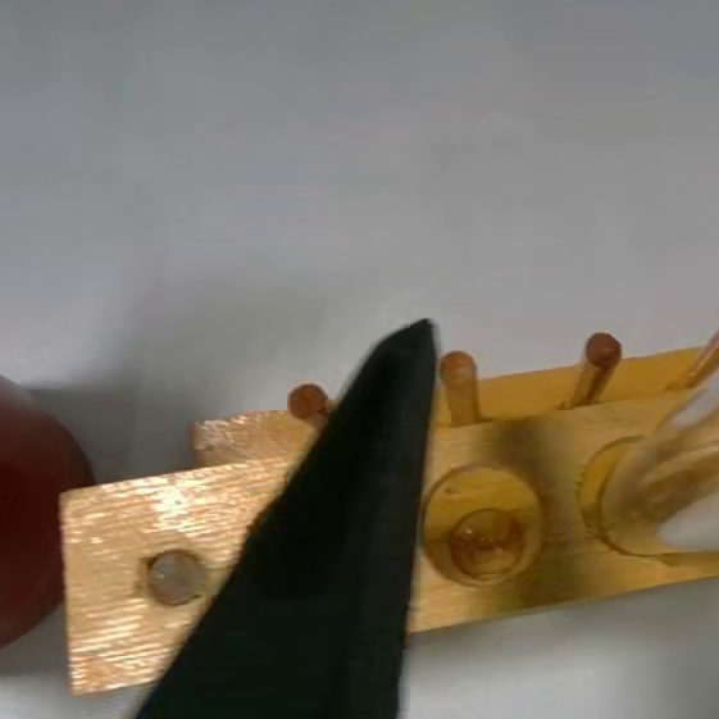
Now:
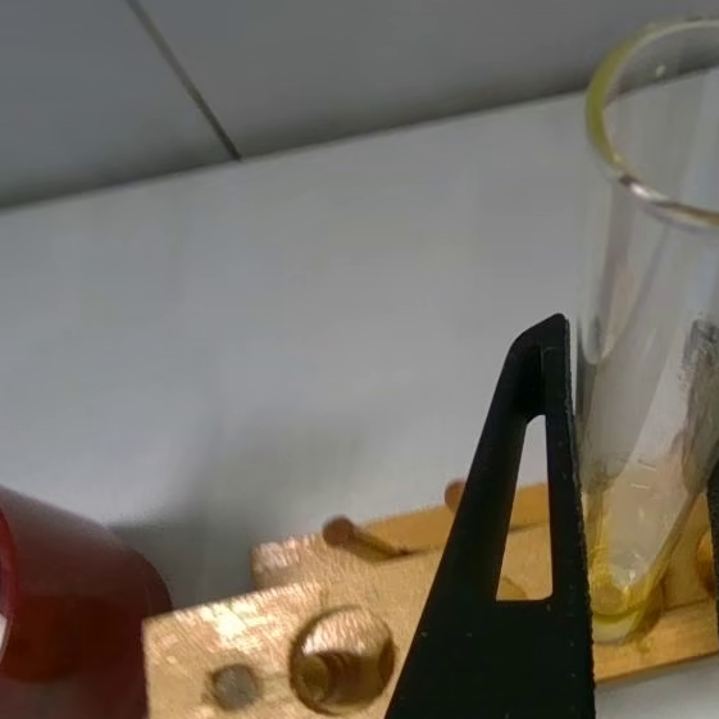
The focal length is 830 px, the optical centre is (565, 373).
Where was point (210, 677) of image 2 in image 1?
[145, 563]
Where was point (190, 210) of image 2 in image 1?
[132, 30]
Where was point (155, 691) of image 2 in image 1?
[75, 577]
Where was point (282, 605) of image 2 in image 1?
[239, 484]
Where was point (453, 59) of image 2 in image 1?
out of view
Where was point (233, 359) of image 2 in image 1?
[178, 208]
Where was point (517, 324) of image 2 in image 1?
[510, 197]
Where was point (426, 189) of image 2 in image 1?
[414, 33]
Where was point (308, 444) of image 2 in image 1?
[262, 311]
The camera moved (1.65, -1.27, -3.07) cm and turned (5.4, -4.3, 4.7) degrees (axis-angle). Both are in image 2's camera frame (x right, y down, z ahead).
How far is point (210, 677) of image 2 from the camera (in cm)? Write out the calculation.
In image 1: (145, 563)
Lens distortion: small
Corrected for the turn = (145, 563) rotated by (-5.4, 4.3, -4.7) degrees = (230, 671)
Parallax in x = 230 − 210 = 20 px
Pixels from centre = 230 − 565 = -335 px
Depth = (focal length × move right − pixels from centre × move ahead) / parallax = (830 × 1.65 − (-335) × (-3.07)) / 20 = (1369.5 − 1028.45) / 20 = 341.05 / 20 = 17.1 cm
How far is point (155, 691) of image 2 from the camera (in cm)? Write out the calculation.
In image 1: (75, 577)
Lens distortion: small
Corrected for the turn = (75, 577) rotated by (-5.4, 4.3, -4.7) degrees = (164, 689)
Parallax in x = 164 − 155 = 9 px, too small to triangulate
Depth ≈ 17.3 cm
